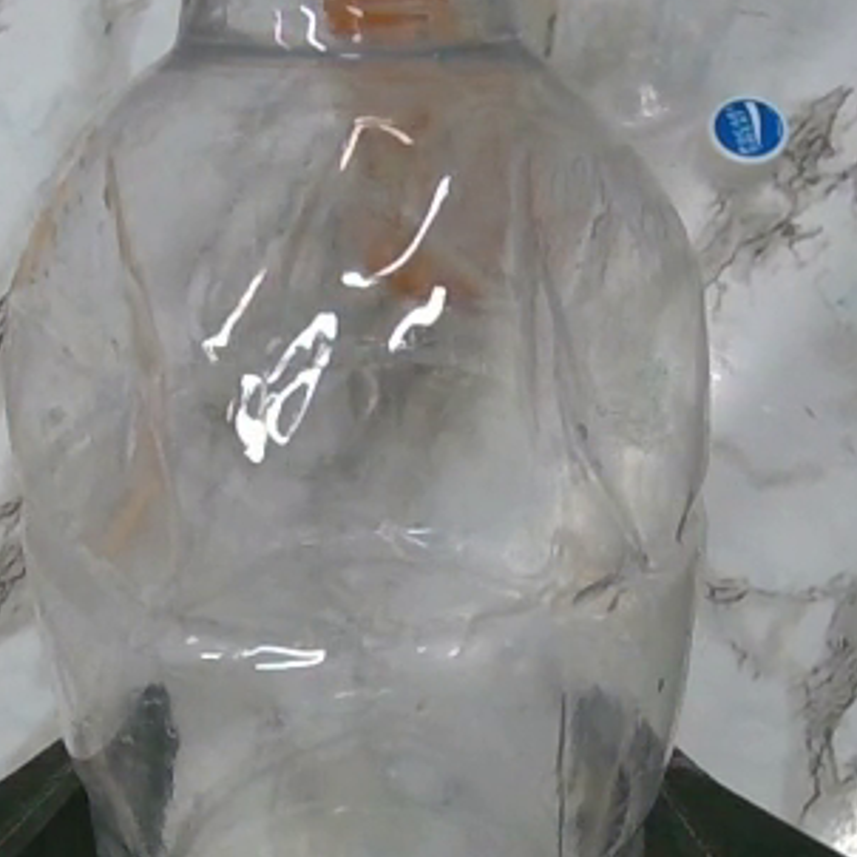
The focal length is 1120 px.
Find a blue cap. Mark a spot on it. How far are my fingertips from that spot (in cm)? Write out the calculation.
Where the fingertips would meet: at (374, 721), depth ≈ 14.9 cm
Blue cap: at (744, 126), depth ≈ 39.3 cm
Ahead = object depth - fingertip depth = 39.3 - 14.9 = 24.4 cm
Right of the fingertips ≈ 12.1 cm
Down from the fingertips ≈ -18.0 cm
Total distance = √(ahead² + right² + down²) = √(24.4² + 12.1² + (-18.0)²) = 32.6 cm
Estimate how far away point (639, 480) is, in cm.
37.1
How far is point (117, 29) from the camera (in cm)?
42.9
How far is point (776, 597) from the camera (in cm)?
36.0
